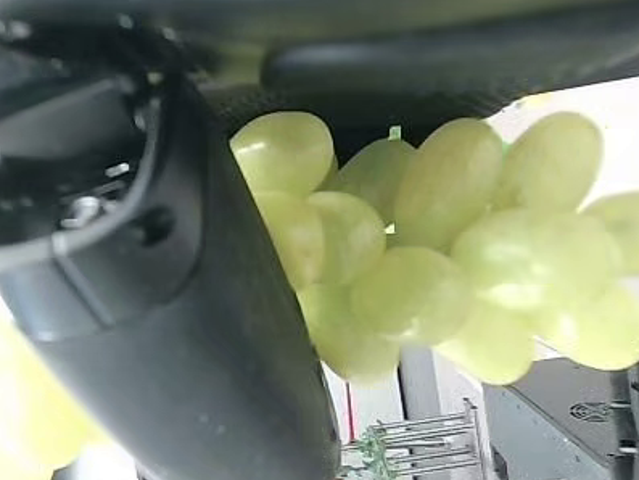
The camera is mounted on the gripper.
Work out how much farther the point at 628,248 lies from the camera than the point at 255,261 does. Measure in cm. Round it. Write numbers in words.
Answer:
Four centimetres
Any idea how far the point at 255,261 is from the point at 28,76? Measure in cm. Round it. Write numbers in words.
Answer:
Three centimetres
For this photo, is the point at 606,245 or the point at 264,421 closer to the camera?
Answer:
The point at 264,421
